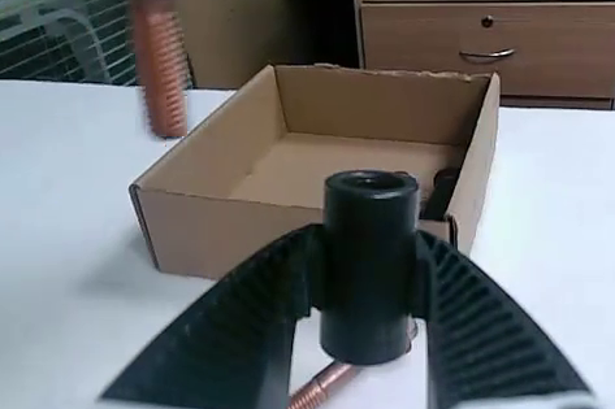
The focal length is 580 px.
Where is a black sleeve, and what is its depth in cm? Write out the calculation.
Location: (371, 261)
Endpoints: (366, 365), (372, 171)
Span in the image = sqrt((372 - 366)**2 + (365 - 171)**2) = 194 px
True span ~ 4.2 cm
Distance = focal length * true span / span in the image = 580 * 4.2 / 194 = 12.6 cm
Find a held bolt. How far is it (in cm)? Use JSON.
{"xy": [154, 26], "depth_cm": 12.1}
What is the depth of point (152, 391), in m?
0.082
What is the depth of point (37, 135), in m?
0.451
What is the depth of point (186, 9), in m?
1.223
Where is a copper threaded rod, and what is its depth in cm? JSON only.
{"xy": [323, 391], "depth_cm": 22.0}
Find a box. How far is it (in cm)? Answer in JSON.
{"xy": [219, 204], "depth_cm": 26.3}
